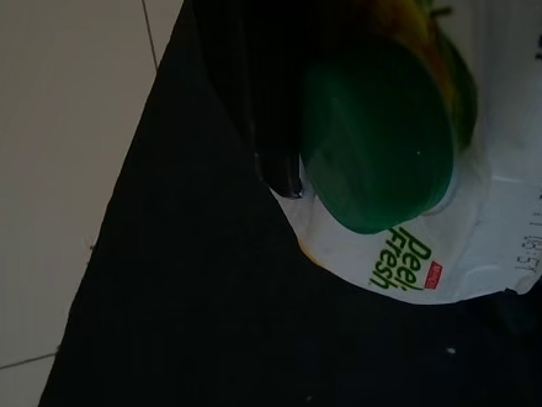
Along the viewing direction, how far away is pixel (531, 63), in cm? around 8.3 centimetres
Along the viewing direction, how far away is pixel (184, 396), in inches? around 17.7 inches
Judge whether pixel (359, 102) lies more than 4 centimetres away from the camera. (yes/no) yes
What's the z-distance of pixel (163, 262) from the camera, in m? around 0.483 metres
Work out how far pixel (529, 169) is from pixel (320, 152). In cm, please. around 3.5 centimetres
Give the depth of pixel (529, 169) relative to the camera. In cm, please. around 8.0 centimetres
